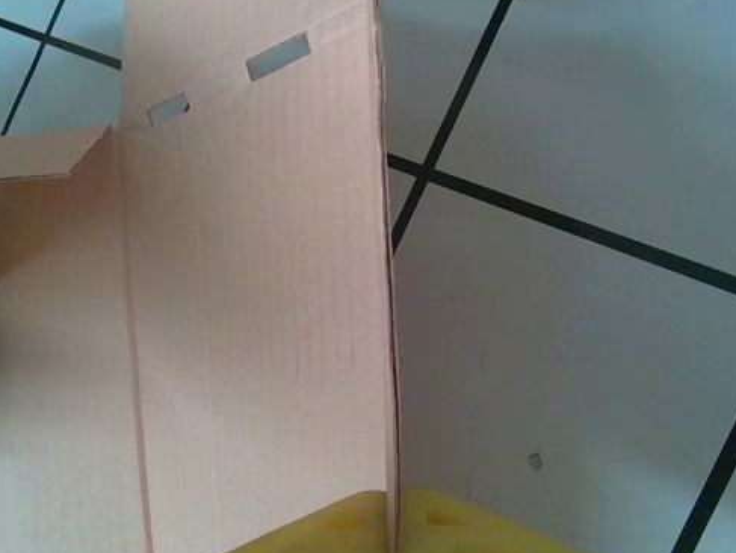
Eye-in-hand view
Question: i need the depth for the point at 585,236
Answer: 15.3 cm

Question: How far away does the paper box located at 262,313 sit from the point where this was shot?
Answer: 13.3 cm

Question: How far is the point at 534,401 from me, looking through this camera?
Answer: 15.0 cm

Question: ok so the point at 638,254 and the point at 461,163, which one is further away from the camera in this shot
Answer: the point at 461,163

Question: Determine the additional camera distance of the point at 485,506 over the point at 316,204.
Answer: 3.0 cm

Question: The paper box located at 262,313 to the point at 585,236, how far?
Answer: 8.4 cm

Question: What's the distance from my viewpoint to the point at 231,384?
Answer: 14.2 cm

